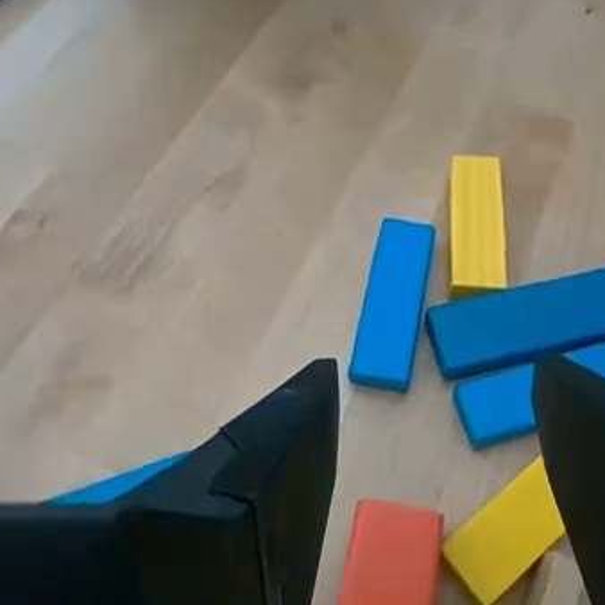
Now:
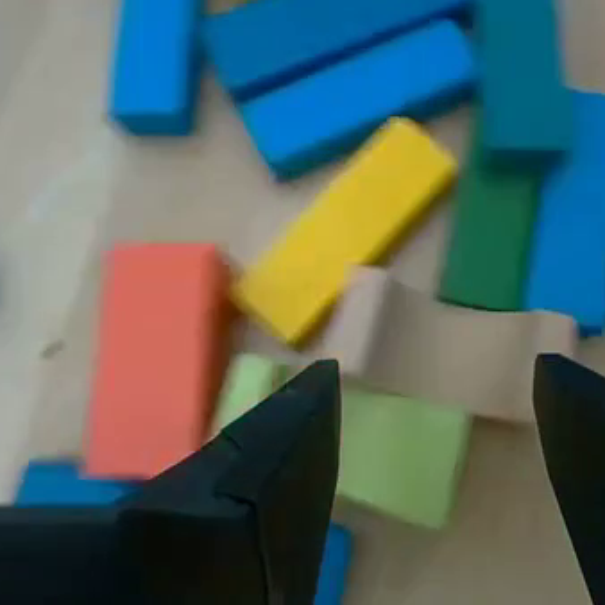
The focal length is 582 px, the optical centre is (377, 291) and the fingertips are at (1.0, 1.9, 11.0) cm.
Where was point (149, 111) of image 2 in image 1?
[381, 377]
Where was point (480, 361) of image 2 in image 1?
out of view
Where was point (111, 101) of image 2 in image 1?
[350, 361]
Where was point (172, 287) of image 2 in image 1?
[408, 548]
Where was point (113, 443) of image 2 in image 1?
out of view
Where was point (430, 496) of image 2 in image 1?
out of view
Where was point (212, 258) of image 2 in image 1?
[435, 524]
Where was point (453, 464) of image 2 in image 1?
out of view
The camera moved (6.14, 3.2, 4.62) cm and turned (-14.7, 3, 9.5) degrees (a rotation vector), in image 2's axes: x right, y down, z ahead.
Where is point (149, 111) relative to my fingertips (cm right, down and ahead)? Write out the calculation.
Match in image 1: (381, 377)
Lens distortion: small
Without the rotation = (381, 377) rotated by (14.7, -3, -9.5) degrees = (352, 228)
Disparity in x = 352 - 149 = 203 px
Pixels from centre = 352 - 377 = -25 px
Depth = (focal length · move right - pixels from centre · move ahead) / disparity = (582 · 6.14 - (-25) · 4.62) / 203 = (3573.48 - (-115.5)) / 203 = 3688.98 / 203 = 18.2 cm
Right of the camera = (x - centre x) · depth / focal length = (149 - 377) · 18.2 / 582 = -7.1 cm
Down from the camera = (y - centre y) · depth / focal length = (111 - 291) · 18.2 / 582 = -5.6 cm
From the fingertips = (right, down, depth) - fingertips = (-7.1, -5.6, 18.2) - (1.0, 1.9, 11.0) = (-8.1, -7.5, 7.2) cm
Between the fingers? no
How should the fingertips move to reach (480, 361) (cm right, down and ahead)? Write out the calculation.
Match in image 1: out of view, so can't triangulate
Depth ≈ 16.1 cm
Right of the camera = (x - centre x) · depth / focal length = (480 - 377) · 16.1 / 582 = 2.8 cm
Down from the camera = (y - centre y) · depth / focal length = (361 - 291) · 16.1 / 582 = 1.9 cm
From the fingertips = (right, down, depth) - fingertips = (2.8, 1.9, 16.1) - (1.0, 1.9, 11.0) = (1.8, 0.0, 5.1) cm
Between the fingers? no
